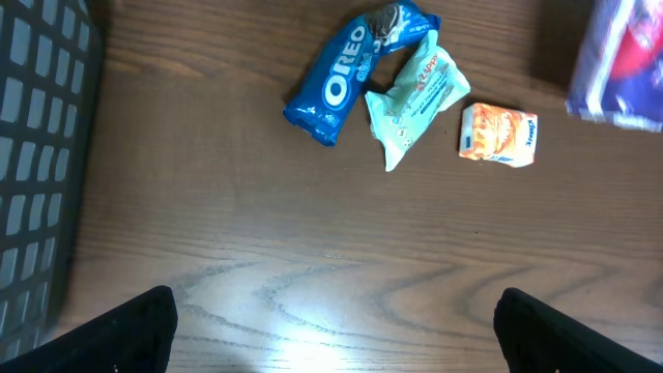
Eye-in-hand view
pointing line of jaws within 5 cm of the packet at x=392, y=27 no
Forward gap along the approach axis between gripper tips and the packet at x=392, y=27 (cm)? around 28.1 cm
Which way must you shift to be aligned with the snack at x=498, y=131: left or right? right
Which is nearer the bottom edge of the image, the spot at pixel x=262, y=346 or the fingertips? the spot at pixel x=262, y=346
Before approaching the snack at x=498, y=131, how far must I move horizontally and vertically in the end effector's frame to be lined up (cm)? 17.0 cm to the right, then 2.8 cm down
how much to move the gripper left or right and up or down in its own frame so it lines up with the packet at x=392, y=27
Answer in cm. 5.5 cm to the right, then 6.8 cm up
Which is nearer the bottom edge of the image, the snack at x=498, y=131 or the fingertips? the fingertips
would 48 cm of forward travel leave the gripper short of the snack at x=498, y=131 no
